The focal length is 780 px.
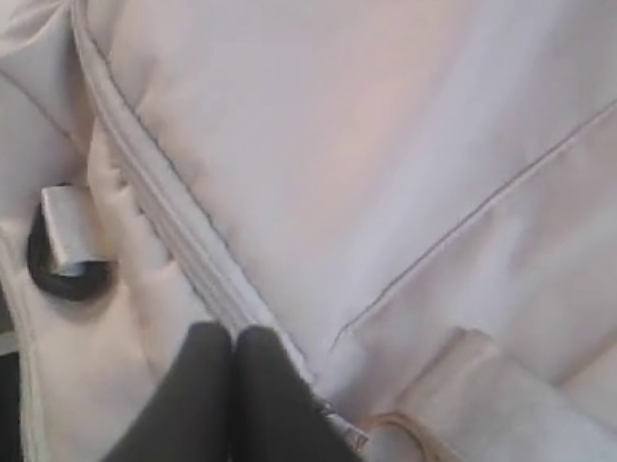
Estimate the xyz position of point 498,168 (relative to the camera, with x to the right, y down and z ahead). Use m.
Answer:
(0.069, -0.023, 0.295)

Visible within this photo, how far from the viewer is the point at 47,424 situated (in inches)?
10.37

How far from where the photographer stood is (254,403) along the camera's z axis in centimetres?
9.4

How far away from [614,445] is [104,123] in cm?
19.8

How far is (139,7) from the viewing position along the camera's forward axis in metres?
0.264

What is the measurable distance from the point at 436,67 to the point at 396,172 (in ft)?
0.129

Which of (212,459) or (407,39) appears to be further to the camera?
(407,39)

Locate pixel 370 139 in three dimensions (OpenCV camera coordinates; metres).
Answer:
(0.021, -0.031, 0.271)

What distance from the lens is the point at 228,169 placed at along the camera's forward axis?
0.257 m

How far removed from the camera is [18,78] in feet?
0.929

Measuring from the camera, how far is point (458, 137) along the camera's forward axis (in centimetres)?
28.6

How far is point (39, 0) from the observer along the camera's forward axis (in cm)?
29.6

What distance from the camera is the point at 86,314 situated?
0.911 feet

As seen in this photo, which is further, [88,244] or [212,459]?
[88,244]

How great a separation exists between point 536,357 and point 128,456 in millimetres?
229

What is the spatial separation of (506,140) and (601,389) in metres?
0.091

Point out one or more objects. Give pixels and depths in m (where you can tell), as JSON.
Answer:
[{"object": "main zipper", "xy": [165, 199], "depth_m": 0.254}, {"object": "metal ring", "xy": [402, 458]}, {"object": "black buckle", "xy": [64, 258], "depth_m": 0.272}]
